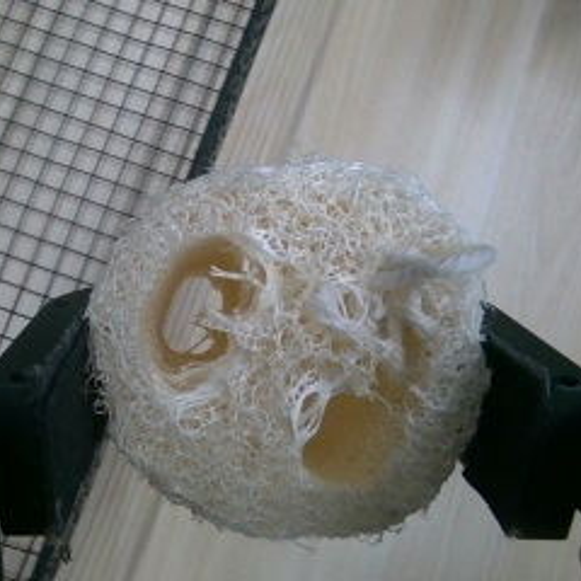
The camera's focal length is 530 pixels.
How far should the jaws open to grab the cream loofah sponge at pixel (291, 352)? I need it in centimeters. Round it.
The cream loofah sponge at pixel (291, 352): about 6cm.
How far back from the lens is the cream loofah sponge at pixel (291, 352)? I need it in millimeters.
I'd say 76mm.
